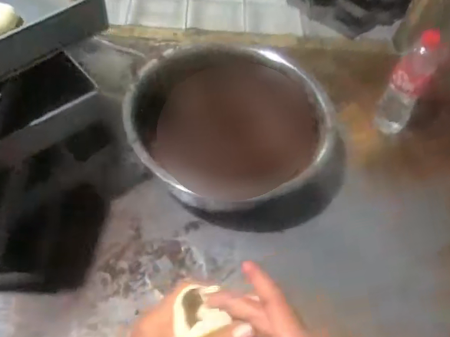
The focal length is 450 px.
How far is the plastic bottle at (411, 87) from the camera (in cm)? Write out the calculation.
Endpoints: (436, 28), (382, 132)
True size ≈ 22.4 cm
Size in pixels = √((436 - 382)² + (132 - 28)²) = 117 px
Distance from the camera = focal length · true size / size in pixels = 450 · 22.4 / 117 = 86.2 cm
